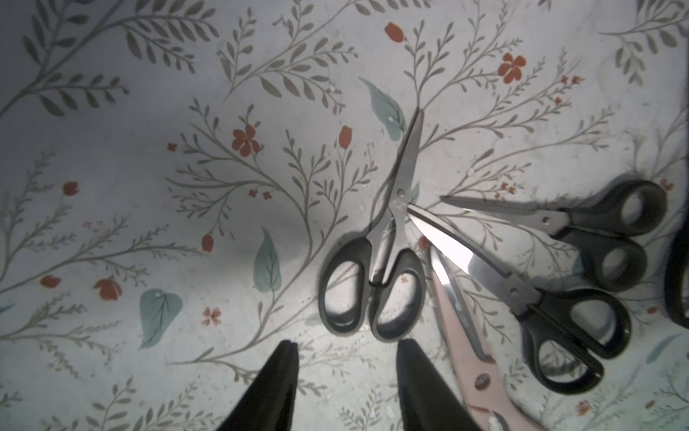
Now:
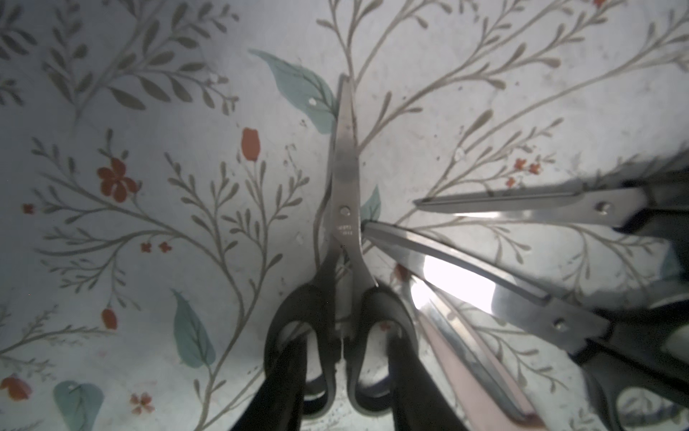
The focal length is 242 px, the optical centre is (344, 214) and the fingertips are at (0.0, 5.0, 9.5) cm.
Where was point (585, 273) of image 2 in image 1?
[531, 263]
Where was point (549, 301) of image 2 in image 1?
[510, 275]
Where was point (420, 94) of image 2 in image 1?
[454, 130]
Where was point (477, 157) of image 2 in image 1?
[480, 176]
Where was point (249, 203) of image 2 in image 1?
[334, 176]
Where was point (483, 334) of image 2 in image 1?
[467, 296]
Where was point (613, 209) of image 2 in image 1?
[551, 222]
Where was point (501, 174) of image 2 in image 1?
[493, 189]
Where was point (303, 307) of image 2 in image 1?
[356, 253]
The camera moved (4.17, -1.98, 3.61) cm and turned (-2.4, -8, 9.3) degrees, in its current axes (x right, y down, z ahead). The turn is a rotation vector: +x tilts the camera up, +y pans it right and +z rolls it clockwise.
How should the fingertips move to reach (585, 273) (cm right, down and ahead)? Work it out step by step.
Match in image 1: (531, 263)
Lens distortion: small
With the camera's turn undone = (531, 263) rotated by (2.4, 8, -9.3) degrees = (596, 221)
Parallax in y = 221 − 273 = -52 px
Pixels from centre = 221 − 214 = 7 px
Depth = (focal length × move down − pixels from centre × move ahead) / parallax = (242 × (-1.98) − 7 × 3.61) / (-52) = (-479.16 − 25.27) / (-52) = -504.43 / (-52) = 9.7 cm
Right of the camera ≈ 9.7 cm
Down from the camera ≈ 2.2 cm
Offset = (right, down, depth) − fingertips = (9.7, 2.2, 9.7) − (0.0, 5.0, 9.5) = (9.7, -2.8, 0.2) cm
Between the fingers? no
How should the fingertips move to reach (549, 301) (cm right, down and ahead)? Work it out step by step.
Match in image 1: (510, 275)
Lens distortion: small
With the camera's turn undone = (510, 275) rotated by (2.4, 8, -9.3) degrees = (572, 237)
Parallax in y = 237 − 301 = -64 px
Pixels from centre = 237 − 214 = 23 px
Depth = (focal length × move down − pixels from centre × move ahead) / parallax = (242 × (-1.98) − 23 × 3.61) / (-64) = (-479.16 − 83.03) / (-64) = -562.19 / (-64) = 8.8 cm
Right of the camera ≈ 7.5 cm
Down from the camera ≈ 2.9 cm
Offset = (right, down, depth) − fingertips = (7.5, 2.9, 8.8) − (0.0, 5.0, 9.5) = (7.5, -2.1, -0.7) cm
Between the fingers? no
